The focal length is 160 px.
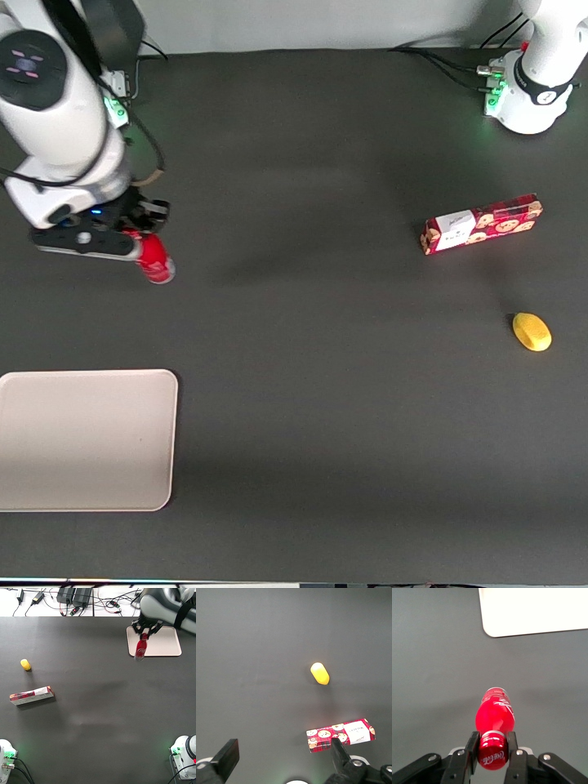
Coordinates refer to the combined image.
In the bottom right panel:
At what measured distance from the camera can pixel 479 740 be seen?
142 millimetres

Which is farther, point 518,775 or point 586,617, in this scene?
point 586,617

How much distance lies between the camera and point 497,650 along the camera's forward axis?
1.589 ft

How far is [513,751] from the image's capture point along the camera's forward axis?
0.360ft

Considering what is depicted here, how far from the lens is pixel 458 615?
45.9 centimetres

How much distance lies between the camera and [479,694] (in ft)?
1.68

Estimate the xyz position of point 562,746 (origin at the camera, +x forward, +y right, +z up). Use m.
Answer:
(0.566, 0.273, -0.227)

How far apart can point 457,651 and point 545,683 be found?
0.979 ft

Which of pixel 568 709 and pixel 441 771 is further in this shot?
pixel 568 709

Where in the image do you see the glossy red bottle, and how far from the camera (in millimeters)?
(494, 712), 169 millimeters

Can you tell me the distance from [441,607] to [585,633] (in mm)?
447

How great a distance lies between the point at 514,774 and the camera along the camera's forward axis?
0.08 m

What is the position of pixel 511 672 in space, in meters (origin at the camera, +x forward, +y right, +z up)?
(0.501, 0.070, 0.042)

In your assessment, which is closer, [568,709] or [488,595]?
[488,595]

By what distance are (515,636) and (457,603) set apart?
192mm

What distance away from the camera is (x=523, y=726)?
54.3 cm

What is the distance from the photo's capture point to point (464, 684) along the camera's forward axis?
1.654 ft

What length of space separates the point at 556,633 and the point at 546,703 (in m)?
0.23
